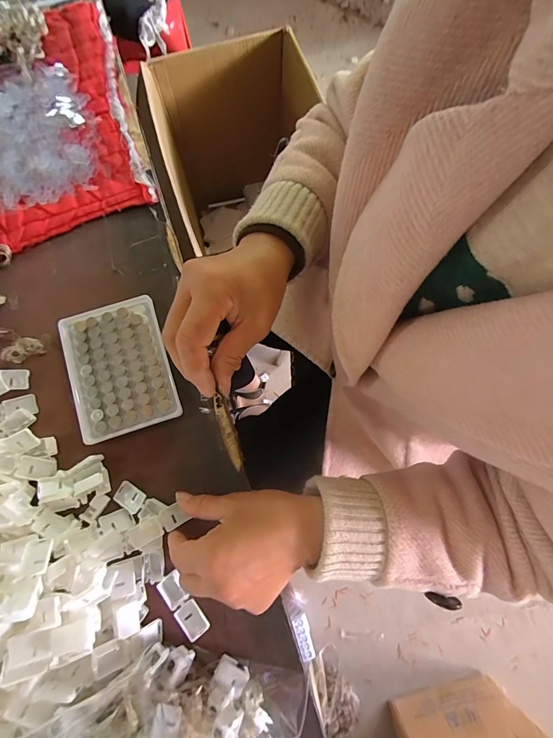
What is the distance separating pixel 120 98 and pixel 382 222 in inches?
16.15

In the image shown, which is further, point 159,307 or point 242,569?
point 159,307

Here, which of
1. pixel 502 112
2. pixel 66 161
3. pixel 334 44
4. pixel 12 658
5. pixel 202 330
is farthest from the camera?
pixel 334 44

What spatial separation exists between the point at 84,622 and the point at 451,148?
385 mm

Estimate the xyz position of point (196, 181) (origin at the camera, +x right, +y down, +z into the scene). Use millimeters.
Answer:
(-227, -536, 995)

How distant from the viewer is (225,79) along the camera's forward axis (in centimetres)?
78.2

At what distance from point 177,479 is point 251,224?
0.239m

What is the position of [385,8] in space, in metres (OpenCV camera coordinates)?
(0.449, -1.484, 1.438)

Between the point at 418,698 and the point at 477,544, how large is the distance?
96.6cm

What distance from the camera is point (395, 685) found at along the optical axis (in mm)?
911

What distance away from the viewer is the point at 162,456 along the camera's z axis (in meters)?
0.334

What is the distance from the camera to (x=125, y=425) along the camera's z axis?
33.4 cm

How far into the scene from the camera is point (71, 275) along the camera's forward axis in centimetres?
37.2

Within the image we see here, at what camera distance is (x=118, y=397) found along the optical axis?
1.100 ft

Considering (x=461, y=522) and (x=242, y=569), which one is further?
(x=461, y=522)

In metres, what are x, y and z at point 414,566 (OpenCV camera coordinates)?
(0.103, 0.147, 0.261)

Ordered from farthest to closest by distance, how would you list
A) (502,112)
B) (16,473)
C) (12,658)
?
(16,473) → (12,658) → (502,112)

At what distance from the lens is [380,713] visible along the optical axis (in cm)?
91.0

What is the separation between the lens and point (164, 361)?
35.2 cm

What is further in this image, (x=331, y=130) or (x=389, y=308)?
(x=331, y=130)

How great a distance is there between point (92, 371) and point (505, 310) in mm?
342

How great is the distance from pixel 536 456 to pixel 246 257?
0.217m

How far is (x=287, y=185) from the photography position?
0.978 ft
